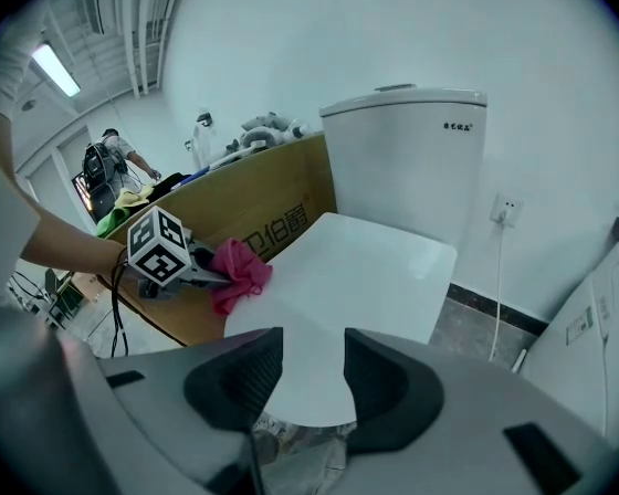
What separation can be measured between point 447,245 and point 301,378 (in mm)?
363

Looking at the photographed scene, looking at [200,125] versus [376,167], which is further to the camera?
[200,125]

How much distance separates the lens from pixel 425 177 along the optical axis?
280 millimetres

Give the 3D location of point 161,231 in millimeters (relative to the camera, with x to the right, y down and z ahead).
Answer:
(-199, -21, 182)

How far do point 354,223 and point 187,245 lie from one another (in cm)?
37.4

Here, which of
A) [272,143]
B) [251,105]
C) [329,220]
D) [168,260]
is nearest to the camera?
[168,260]

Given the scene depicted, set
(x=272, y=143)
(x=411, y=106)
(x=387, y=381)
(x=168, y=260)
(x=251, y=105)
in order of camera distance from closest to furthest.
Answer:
(x=387, y=381)
(x=168, y=260)
(x=411, y=106)
(x=272, y=143)
(x=251, y=105)

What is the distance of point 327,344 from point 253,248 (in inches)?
13.73

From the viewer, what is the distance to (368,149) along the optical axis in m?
0.332

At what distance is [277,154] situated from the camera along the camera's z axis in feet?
1.423

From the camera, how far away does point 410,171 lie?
0.295m

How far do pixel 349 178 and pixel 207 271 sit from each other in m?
0.402

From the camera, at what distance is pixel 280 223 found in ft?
1.732

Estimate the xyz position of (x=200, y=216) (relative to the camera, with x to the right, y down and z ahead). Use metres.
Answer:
(-0.259, -0.074, 0.352)

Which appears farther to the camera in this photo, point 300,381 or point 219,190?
point 219,190

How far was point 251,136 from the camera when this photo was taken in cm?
50.1

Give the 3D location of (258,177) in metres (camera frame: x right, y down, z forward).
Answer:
(-0.139, -0.190, 0.420)

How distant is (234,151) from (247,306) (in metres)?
0.590

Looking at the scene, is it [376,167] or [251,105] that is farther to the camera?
[251,105]

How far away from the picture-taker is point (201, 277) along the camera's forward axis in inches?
10.41

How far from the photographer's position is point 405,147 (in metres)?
0.274

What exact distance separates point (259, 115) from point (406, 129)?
0.889 m

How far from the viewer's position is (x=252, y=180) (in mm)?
413
